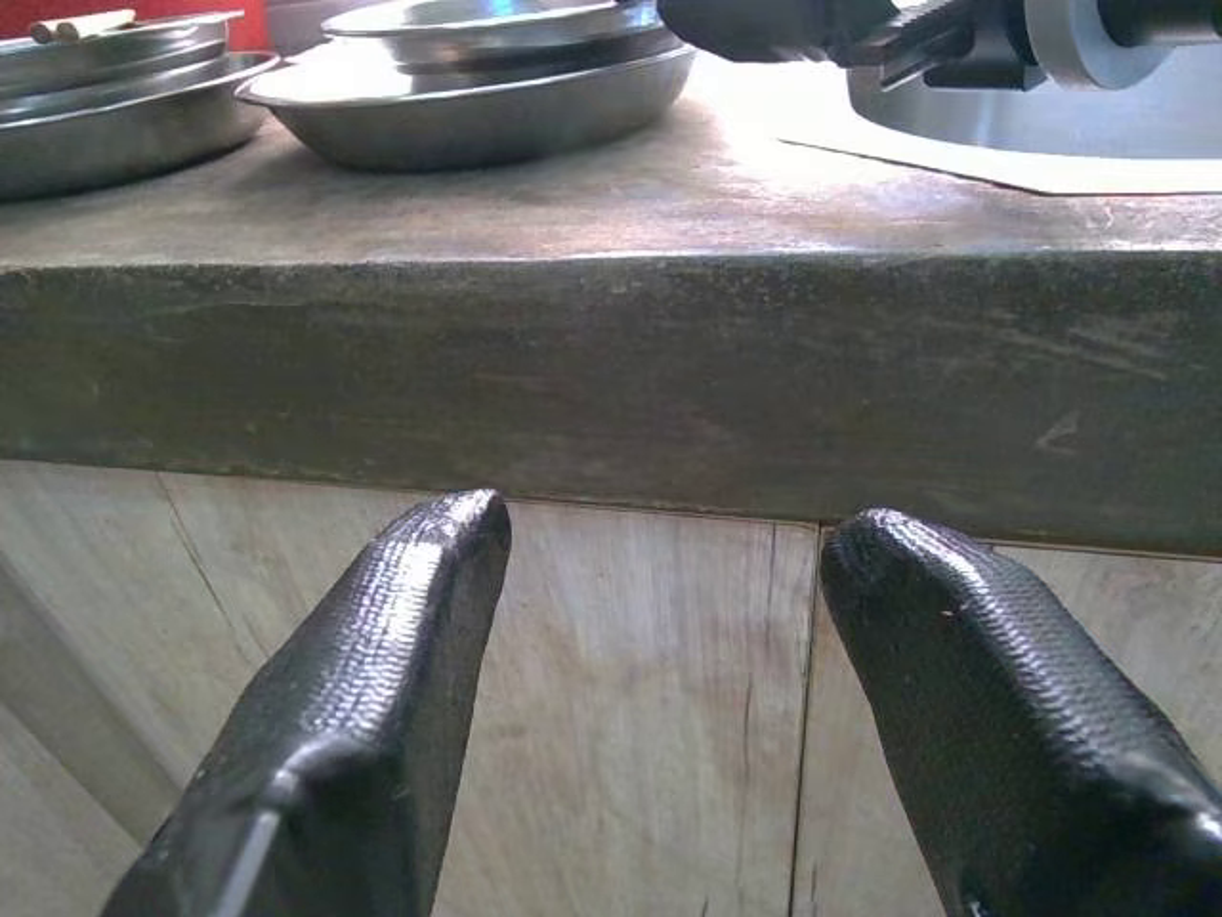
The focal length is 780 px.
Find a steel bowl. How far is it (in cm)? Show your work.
Pixel: (128, 138)
Endpoints: (130, 98), (153, 173)
Size in the image = √((153 − 130)² + (173 − 98)²) = 78 px
Physical size ≈ 3.1 cm
Depth = focal length × physical size ÷ size in the image = 780 × 3.1 ÷ 78 = 31.0 cm
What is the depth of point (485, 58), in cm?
25.1
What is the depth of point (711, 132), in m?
0.29
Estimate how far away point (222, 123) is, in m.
0.34
